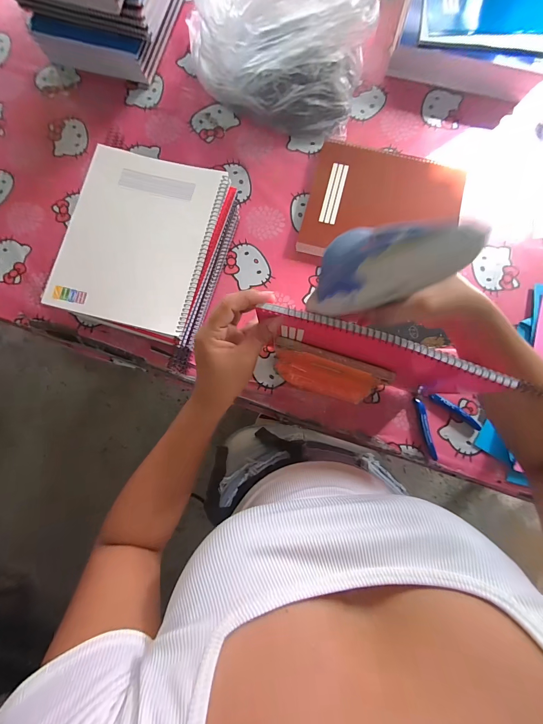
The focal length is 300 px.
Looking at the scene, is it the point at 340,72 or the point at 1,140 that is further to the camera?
the point at 1,140

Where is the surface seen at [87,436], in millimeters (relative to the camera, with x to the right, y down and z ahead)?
(-885, 358, 1463)

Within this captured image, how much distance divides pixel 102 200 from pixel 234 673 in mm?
542

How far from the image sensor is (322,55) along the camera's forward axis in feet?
1.636

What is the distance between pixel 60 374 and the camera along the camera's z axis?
1407 mm

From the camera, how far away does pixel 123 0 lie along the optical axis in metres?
0.461

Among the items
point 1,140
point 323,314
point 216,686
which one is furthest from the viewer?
point 1,140

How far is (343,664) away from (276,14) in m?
0.710

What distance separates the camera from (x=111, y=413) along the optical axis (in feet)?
4.900

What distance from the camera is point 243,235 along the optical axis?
52.9cm

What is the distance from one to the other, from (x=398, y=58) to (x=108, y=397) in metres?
1.565

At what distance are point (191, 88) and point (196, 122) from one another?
7.3 cm

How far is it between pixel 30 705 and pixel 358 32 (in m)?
0.814

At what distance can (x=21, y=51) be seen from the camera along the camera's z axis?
1.997 ft

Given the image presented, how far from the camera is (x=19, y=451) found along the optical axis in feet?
4.486

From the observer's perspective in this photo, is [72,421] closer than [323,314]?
No

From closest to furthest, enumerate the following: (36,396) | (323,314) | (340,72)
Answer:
(323,314) → (340,72) → (36,396)

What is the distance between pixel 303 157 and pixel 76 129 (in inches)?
16.79

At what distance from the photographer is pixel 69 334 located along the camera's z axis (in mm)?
510

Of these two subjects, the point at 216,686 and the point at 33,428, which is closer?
the point at 216,686

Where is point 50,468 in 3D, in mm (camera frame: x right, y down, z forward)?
(-1028, 495, 1417)

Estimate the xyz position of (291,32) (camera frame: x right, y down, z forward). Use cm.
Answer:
(3.0, -49.4, 45.5)

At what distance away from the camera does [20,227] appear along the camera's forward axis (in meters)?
0.542
